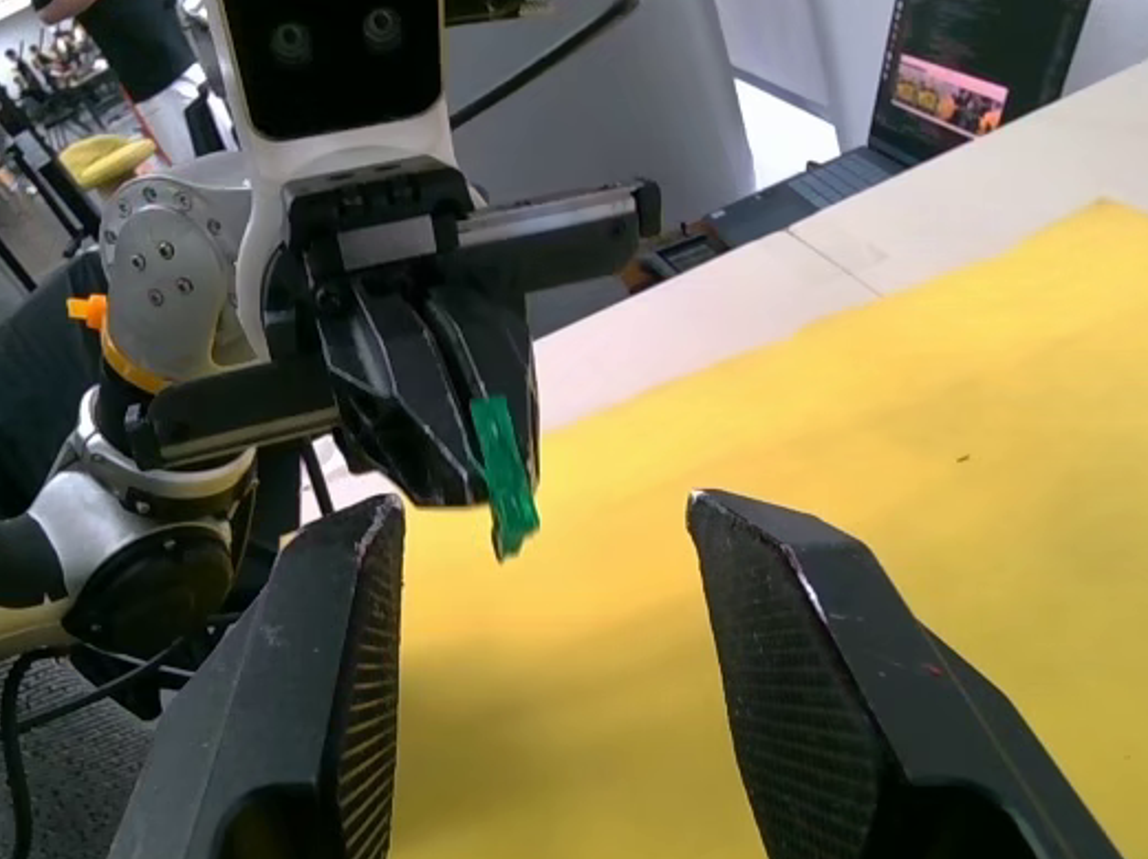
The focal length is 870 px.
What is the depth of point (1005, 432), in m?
0.369
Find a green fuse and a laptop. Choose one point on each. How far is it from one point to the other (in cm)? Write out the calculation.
Green fuse: pixel (507, 483), depth: about 11.9 cm
Laptop: pixel (983, 38), depth: about 95.6 cm
Difference in the image plane: about 73.0 cm
Depth difference = 95.6 - 11.9 = 83.7 cm
Straight-line distance = sqrt(difference in the image plane^2 + depth difference^2) = sqrt(73.0^2 + 83.7^2) = 111.1 cm
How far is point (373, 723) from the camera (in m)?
0.070
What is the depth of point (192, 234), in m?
0.257
